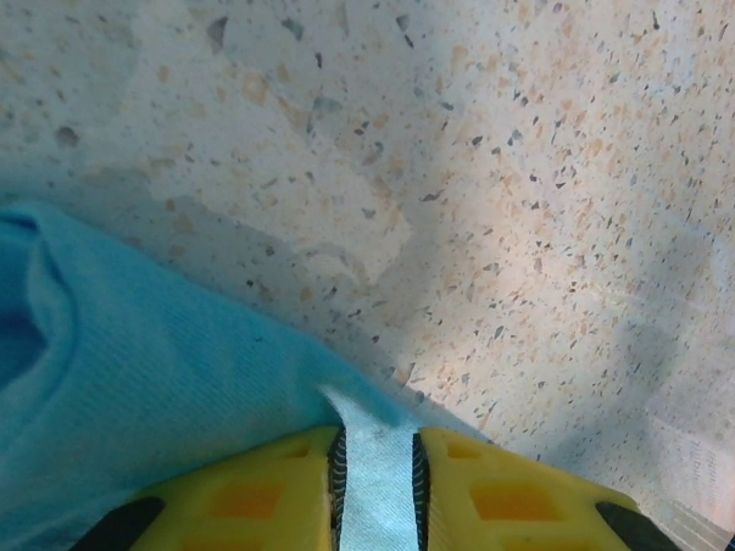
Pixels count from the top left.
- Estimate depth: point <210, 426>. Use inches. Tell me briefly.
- 2.8 inches from the camera.
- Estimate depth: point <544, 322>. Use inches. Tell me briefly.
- 5.0 inches from the camera.
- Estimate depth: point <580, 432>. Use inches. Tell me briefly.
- 6.8 inches from the camera.
